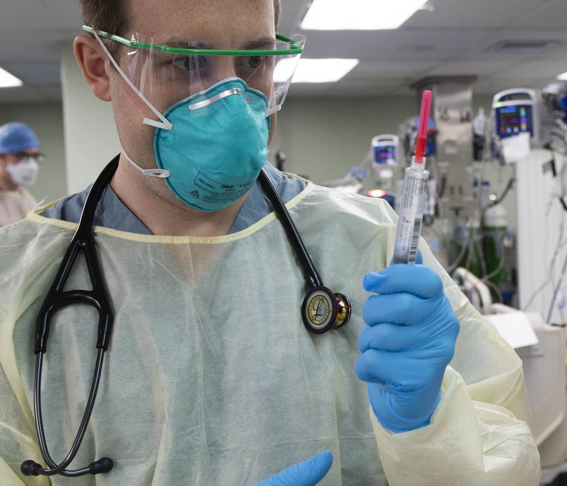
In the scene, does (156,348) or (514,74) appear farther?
(514,74)

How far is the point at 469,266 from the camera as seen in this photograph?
19.0 feet

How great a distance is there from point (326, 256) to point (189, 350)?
8.9 inches

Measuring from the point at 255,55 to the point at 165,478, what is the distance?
52cm

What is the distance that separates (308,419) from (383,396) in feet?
0.59

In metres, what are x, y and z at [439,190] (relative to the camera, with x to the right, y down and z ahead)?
(0.99, -0.33, 4.61)

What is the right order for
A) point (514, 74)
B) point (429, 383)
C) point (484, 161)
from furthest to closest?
1. point (514, 74)
2. point (484, 161)
3. point (429, 383)

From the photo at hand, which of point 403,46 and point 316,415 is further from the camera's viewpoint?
point 403,46

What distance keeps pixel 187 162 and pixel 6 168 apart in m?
3.68

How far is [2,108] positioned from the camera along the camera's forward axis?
7637 millimetres

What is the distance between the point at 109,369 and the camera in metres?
0.91

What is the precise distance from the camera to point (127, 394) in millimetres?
901

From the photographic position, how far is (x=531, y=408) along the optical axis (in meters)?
2.20

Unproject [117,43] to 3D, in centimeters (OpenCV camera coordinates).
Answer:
(-20, -24, 95)

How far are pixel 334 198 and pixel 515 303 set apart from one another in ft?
17.7

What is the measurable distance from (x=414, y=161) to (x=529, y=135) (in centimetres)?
271

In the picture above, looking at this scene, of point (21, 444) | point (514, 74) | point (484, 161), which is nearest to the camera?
point (21, 444)

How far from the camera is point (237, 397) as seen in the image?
91cm

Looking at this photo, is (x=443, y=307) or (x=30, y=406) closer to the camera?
(x=443, y=307)

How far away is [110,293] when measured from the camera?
959mm

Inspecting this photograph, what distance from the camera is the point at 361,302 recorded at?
982 millimetres

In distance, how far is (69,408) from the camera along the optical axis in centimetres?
90

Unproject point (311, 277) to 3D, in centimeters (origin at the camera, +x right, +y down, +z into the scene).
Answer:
(4, 5, 97)
